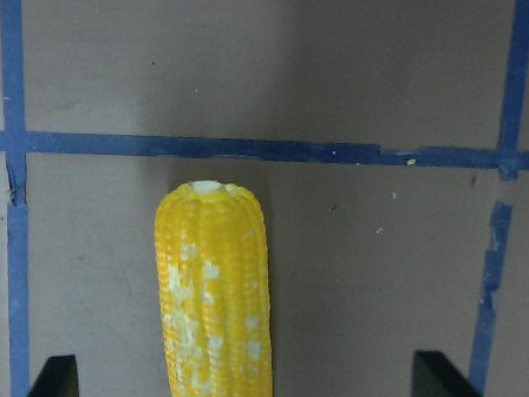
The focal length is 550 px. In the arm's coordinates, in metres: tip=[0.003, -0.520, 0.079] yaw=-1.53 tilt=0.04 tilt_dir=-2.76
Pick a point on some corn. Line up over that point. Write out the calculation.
Corn: at (211, 253)
Spot straight below the gripper: (227, 285)
Error right in the picture ≈ -0.006 m
Error up in the picture ≈ 0.013 m
Picture right, in the arm's axes = (cos(yaw), sin(yaw)) = (cos(-1.53), sin(-1.53)) = (0.041, -0.999)
Picture up, in the arm's axes = (-sin(yaw), cos(yaw)) = (0.999, 0.041)
Move = error right · picture right + error up · picture up = -0.006 · (0.041, -0.999) + 0.013 · (0.999, 0.041) = (0.013, 0.007) m
Target = tip + move = (0.003, -0.520) + (0.013, 0.007) = (0.016, -0.513) m
Length of the move = √(0.013² + 0.007²) = 0.015 m
Lined up already (within 0.02 m)? 0.015 < 0.02, so yes
